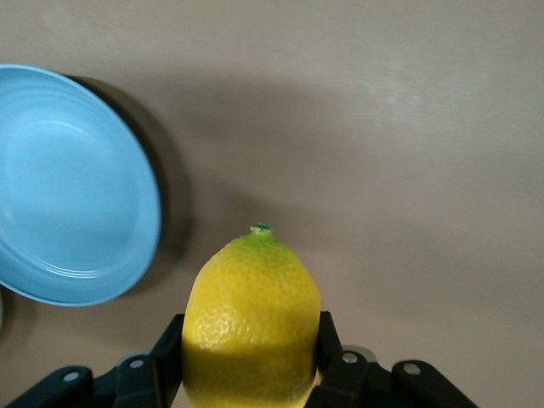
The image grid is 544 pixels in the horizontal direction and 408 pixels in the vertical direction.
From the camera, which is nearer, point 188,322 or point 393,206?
point 188,322

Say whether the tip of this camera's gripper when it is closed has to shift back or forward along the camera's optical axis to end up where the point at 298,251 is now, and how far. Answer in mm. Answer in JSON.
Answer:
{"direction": "forward", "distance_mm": 108}

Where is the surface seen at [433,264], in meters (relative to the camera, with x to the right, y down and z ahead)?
(0.127, 0.047, 0.260)

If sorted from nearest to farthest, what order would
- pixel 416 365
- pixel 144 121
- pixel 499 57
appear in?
pixel 416 365
pixel 499 57
pixel 144 121

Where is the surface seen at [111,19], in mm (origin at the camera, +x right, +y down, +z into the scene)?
(-117, -135, 235)

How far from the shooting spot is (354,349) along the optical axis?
117 mm

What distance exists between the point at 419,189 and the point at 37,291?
13.14 inches

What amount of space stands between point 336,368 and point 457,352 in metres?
0.234

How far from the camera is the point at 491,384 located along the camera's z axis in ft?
0.940

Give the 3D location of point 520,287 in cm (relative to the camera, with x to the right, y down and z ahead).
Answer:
(19.4, 6.5, 25.6)

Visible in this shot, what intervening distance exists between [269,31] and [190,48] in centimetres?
5.8

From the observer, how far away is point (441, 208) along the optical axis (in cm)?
24.6

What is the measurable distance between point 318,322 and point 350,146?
14.5 cm

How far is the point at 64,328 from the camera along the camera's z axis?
1.091 ft

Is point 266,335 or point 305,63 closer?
point 266,335

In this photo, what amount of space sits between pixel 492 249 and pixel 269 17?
0.778ft

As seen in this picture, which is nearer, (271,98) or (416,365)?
(416,365)

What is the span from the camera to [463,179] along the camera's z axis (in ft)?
0.778

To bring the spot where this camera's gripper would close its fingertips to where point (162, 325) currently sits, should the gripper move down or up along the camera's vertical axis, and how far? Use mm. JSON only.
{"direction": "down", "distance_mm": 56}

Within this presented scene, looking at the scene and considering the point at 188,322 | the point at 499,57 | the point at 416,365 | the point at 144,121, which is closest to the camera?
the point at 416,365

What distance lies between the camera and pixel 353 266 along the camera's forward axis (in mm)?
269

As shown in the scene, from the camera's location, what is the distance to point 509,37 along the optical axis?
0.681 feet

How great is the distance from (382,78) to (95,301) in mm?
290

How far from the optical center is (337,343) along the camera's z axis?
12.6 centimetres

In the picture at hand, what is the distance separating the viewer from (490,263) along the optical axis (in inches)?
9.98

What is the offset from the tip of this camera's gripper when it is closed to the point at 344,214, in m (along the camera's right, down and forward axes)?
(0.066, -0.053, 0.093)

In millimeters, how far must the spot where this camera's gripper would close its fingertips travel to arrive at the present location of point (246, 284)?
52
